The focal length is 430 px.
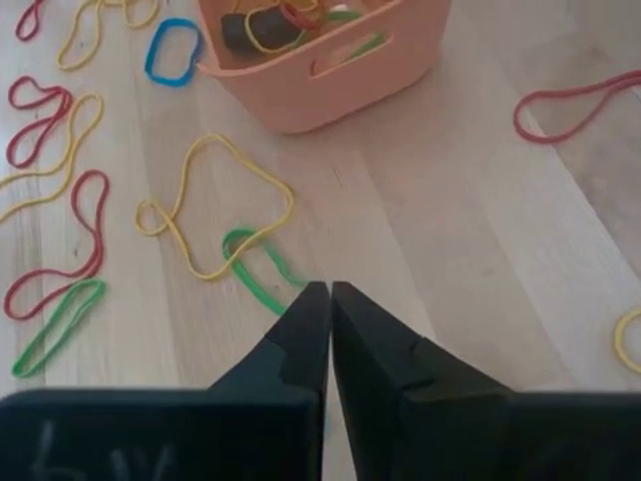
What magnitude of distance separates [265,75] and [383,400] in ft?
0.578

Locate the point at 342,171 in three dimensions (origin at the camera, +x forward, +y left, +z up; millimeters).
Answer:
(263, -13, 41)

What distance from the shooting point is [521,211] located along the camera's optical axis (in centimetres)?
23.2

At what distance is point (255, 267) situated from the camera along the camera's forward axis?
25.4cm

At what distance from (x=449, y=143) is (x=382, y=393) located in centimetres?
21.0

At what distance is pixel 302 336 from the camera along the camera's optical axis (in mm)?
77

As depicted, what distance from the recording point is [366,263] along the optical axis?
0.240 m

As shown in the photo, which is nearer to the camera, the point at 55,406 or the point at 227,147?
the point at 55,406

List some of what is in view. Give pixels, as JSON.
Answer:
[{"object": "green band", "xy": [257, 273]}, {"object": "yellow band", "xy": [214, 201]}]

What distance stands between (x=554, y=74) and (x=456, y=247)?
116mm

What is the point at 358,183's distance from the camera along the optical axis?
0.845 feet

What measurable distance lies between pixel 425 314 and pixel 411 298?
1.0 cm

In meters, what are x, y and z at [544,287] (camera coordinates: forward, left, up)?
(0.217, -0.106, -0.023)

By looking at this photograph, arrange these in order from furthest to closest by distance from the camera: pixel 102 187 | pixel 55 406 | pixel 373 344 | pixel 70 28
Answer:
1. pixel 70 28
2. pixel 102 187
3. pixel 373 344
4. pixel 55 406

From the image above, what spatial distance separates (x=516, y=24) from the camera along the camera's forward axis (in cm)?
27.0

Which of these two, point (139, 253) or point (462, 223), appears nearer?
point (462, 223)

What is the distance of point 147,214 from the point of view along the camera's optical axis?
0.285m

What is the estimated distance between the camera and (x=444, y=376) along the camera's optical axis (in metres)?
0.066
